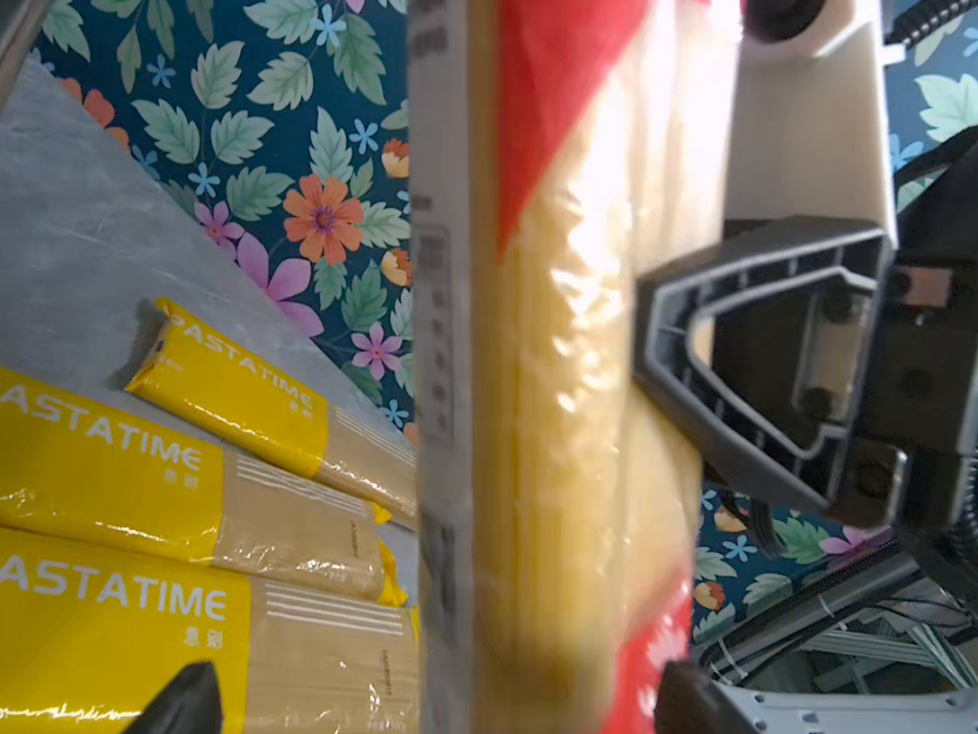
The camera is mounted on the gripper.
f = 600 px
The distance from the fingertips to the yellow spaghetti pack near (x=40, y=460) is 30.6 cm.
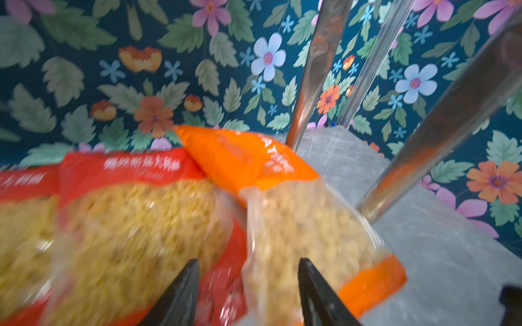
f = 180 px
The distance from the fingertips to the orange bag near (x=303, y=222) is 10.8 cm.
